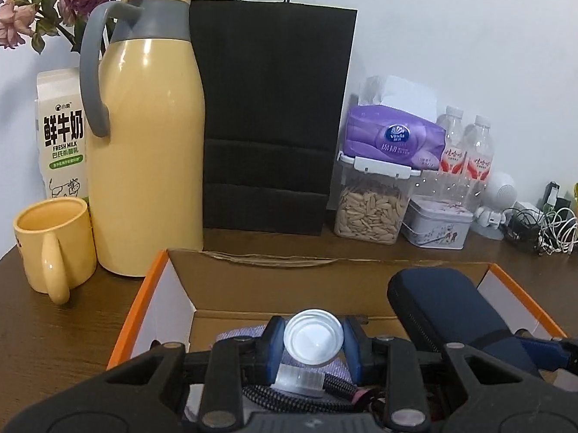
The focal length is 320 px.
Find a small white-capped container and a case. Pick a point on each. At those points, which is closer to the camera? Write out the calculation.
Small white-capped container: at (314, 337), depth ≈ 13.5 cm
Case: at (443, 306), depth ≈ 17.0 cm
Depths: 13.5 < 17.0
Closer: small white-capped container
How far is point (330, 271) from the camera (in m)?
0.281
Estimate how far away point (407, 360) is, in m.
0.086
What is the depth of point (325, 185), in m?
0.448
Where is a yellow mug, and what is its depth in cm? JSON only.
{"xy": [53, 246], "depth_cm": 22.7}
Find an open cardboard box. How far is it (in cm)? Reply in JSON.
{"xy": [317, 263], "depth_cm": 27.5}
